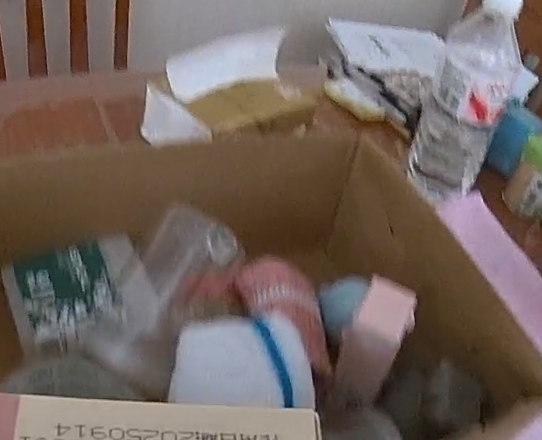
closer one? the point at 509,26 / the point at 291,8
Answer:
That would be the point at 509,26.
Point to a cardboard box, then give the depth in meters.
Answer:
445,268, 0.34 m
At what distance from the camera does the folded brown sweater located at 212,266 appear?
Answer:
I don't see the folded brown sweater anywhere in the frame.
Find the depth of the point at 452,45.
Answer:
Its depth is about 0.48 m.
